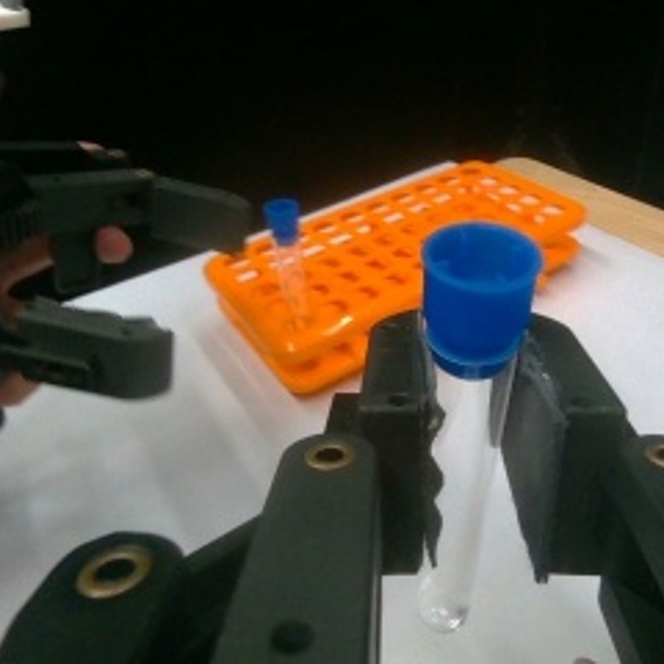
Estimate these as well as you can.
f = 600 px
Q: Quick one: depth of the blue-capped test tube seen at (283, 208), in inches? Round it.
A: 12 inches
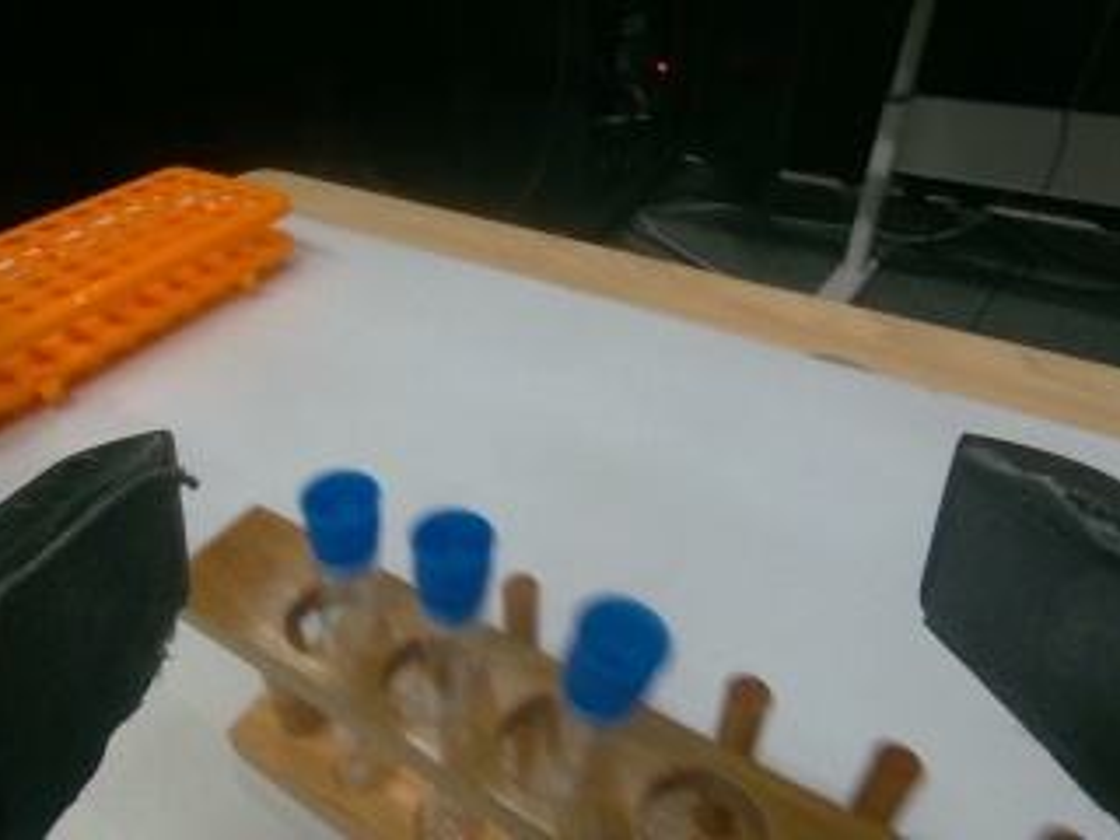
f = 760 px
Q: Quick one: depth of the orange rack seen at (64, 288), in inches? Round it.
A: 16 inches
